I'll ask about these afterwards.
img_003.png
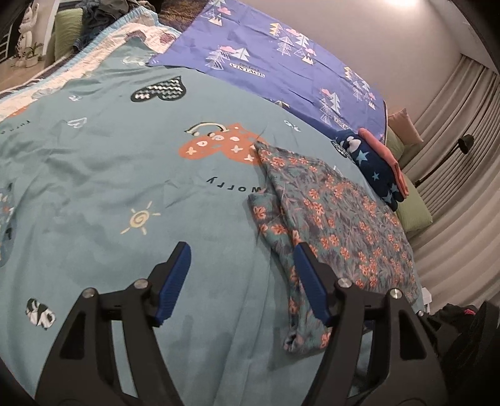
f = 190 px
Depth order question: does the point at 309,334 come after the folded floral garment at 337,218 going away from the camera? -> No.
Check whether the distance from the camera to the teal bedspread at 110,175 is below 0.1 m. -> No.
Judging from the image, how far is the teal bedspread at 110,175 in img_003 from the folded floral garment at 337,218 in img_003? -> The distance is about 0.327 m.
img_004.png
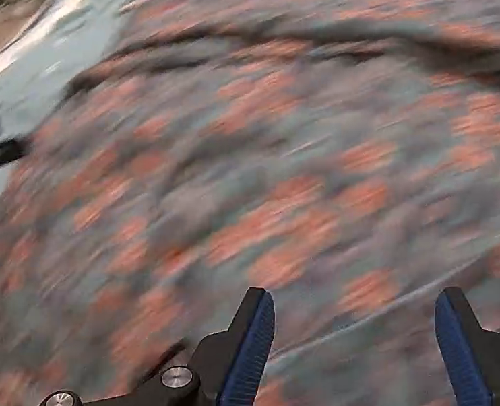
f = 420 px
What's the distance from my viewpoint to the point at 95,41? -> 0.679 m from the camera.
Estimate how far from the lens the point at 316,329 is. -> The point at 316,329 sits about 0.169 m away.
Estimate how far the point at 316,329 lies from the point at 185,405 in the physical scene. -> Around 0.107 m, point to point.
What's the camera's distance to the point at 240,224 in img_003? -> The camera is 0.202 m from the point at 240,224 in img_003.
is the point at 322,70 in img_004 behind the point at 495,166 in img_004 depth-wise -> Yes.
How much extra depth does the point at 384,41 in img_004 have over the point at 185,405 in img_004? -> That's about 0.181 m.
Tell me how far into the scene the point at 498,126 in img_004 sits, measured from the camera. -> I'd estimate 0.191 m.
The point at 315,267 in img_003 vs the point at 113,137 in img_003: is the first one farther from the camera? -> No.
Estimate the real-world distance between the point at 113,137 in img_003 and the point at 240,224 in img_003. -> My estimate is 0.277 m.
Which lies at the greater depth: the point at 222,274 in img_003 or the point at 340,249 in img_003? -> The point at 340,249 in img_003 is the more distant one.
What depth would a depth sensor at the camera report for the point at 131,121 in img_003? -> Roughly 0.318 m from the viewpoint.
